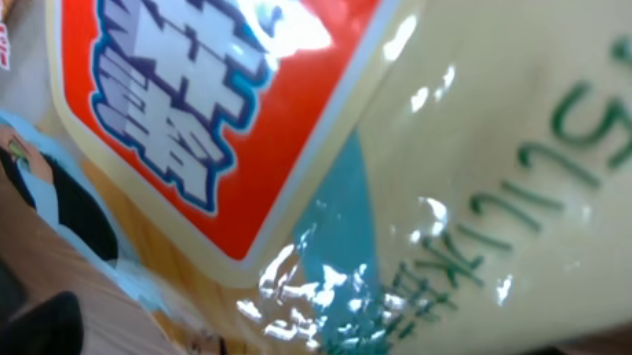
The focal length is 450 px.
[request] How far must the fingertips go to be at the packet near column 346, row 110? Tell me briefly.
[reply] The gap from the gripper tips to the packet near column 346, row 110 is around 5.5cm.
